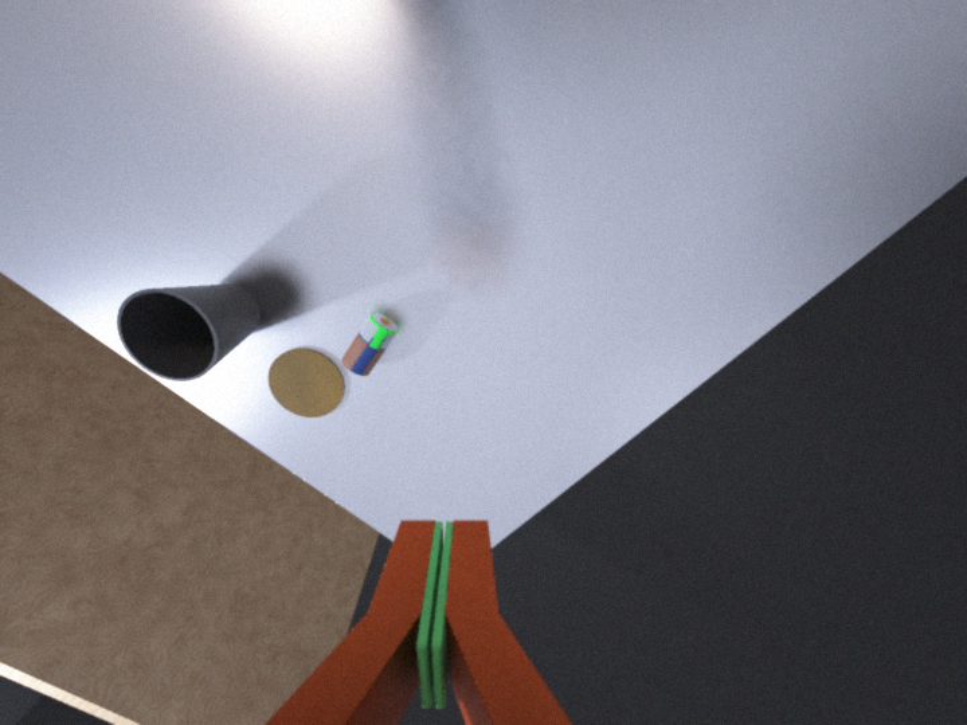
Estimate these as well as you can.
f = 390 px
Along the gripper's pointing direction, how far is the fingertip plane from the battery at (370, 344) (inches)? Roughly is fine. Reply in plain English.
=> Ignoring sideways offset, the battery at (370, 344) is ahead of the fingertips along the gripper's axis by 12 inches.
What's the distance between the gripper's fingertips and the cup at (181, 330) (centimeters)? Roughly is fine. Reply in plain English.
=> The distance separating the cup at (181, 330) from the fingertips is 40 centimeters.
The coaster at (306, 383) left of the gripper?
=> Yes.
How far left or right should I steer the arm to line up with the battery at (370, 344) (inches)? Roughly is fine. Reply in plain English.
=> Relative to the jaws, the side-to-side position of the battery at (370, 344) is 4 inches left.
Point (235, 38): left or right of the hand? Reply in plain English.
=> To center on point (235, 38), the arm must translate left.
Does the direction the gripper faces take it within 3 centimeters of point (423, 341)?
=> No.
